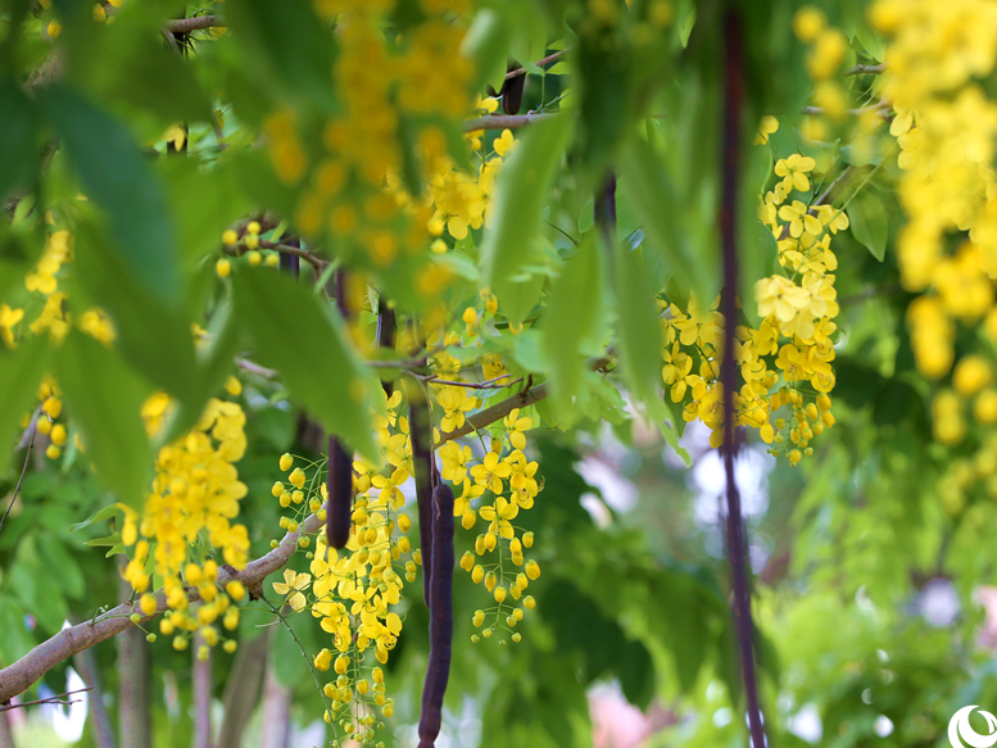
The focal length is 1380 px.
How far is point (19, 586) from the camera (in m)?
1.69
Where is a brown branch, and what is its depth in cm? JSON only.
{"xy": [121, 621], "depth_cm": 116.4}
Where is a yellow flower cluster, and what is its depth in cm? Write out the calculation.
Position in the image: (353, 575)
Opposite edges: (358, 747), (397, 393)
Apparent size = √((397 - 358)² + (747 - 393)²) = 356 px
Physical size ≈ 29.4 cm
Depth = focal length × physical size / apparent size = 1380 × 29.4 / 356 = 114.0 cm
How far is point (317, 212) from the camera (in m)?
0.65
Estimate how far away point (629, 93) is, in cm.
68.6
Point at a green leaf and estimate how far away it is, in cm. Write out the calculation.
Position in the image: (119, 187)
Opposite edges: (63, 85), (176, 295)
Apparent size = √((176 - 63)² + (295 - 85)²) = 238 px
Physical size ≈ 11.3 cm
Depth = focal length × physical size / apparent size = 1380 × 11.3 / 238 = 65.5 cm
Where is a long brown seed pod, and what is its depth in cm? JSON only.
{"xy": [439, 625], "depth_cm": 101.9}
